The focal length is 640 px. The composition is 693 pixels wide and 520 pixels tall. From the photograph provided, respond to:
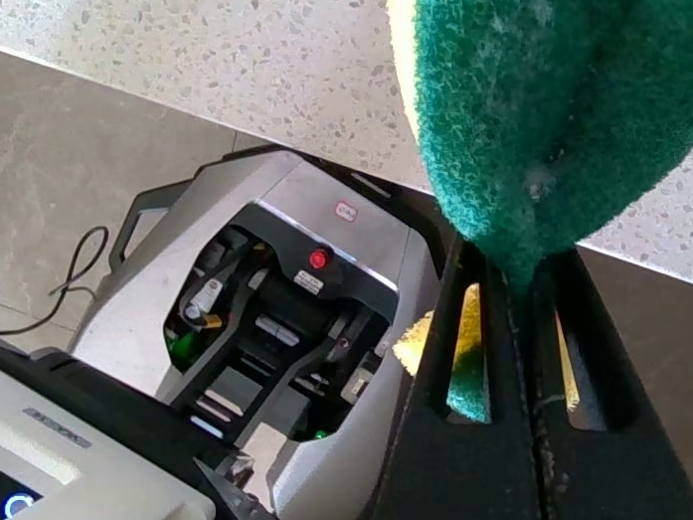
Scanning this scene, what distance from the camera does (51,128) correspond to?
1511 millimetres

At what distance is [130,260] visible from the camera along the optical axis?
1.191 metres

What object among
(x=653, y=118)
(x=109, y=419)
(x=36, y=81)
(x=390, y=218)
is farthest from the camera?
(x=36, y=81)

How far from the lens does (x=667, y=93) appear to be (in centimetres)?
9.3

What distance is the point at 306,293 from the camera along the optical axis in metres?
1.123

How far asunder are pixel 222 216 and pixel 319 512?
612 millimetres

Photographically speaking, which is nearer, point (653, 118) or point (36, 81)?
point (653, 118)

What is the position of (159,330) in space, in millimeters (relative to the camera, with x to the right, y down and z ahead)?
(-322, 127, 1195)

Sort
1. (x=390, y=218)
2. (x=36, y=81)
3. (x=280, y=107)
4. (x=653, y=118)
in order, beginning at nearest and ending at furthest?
(x=653, y=118), (x=280, y=107), (x=390, y=218), (x=36, y=81)

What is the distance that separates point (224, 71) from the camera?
29.2cm

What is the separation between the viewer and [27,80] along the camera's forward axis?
147.0 centimetres

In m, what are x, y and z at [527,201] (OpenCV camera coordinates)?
(0.031, -0.010, 0.106)

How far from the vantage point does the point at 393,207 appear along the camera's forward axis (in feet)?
3.468

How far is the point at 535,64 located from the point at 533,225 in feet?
0.092

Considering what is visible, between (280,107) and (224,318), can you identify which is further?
(224,318)

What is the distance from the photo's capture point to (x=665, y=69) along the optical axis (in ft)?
0.297

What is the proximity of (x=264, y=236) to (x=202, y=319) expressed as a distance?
208 mm

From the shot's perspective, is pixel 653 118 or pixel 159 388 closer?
pixel 653 118

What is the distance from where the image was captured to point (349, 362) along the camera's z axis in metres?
1.217

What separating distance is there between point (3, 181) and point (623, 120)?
1710mm

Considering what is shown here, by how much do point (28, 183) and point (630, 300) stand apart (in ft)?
4.506

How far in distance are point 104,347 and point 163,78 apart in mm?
1032

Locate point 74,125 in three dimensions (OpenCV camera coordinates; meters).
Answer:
(-0.578, -0.289, 1.490)
